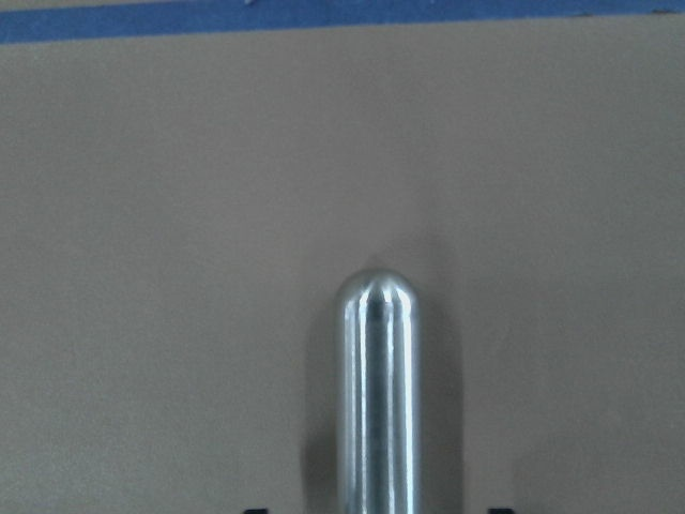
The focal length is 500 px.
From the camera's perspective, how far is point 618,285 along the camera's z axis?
5.85 inches

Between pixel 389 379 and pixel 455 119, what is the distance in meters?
0.078

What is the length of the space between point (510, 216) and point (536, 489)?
0.281ft

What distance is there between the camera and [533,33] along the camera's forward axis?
14.3 centimetres

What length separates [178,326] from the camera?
157mm

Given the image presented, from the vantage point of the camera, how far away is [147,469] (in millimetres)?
162

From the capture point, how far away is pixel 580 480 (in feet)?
0.507

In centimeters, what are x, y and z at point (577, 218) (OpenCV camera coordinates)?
(6.9, -1.2, 14.7)

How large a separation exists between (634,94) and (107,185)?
16.0 cm

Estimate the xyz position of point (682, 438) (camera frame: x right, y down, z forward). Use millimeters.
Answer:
(104, 55, 151)

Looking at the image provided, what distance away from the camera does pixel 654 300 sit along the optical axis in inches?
5.84

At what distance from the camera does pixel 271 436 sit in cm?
15.7

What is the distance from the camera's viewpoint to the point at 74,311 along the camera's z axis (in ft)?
0.521

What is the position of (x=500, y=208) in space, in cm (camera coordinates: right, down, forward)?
(4.7, -1.5, 14.8)

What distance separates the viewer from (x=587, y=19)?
142 mm

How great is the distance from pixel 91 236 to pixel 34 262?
0.021 metres

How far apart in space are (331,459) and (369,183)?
87 mm
